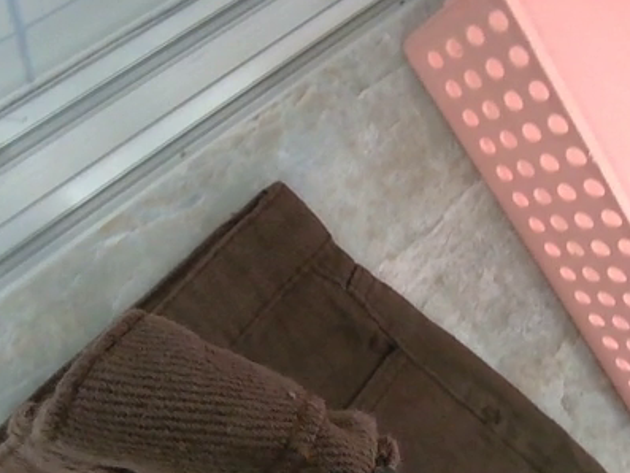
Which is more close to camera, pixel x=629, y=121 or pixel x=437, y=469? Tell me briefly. Pixel x=437, y=469, it seems.
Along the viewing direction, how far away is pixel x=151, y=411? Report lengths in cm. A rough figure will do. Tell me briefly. Maybe 10 centimetres.
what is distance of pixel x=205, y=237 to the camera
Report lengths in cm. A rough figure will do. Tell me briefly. Its depth is about 26 centimetres.
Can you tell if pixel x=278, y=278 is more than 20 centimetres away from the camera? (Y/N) Y
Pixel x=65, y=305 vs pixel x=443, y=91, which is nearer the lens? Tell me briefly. The nearer one is pixel x=65, y=305.
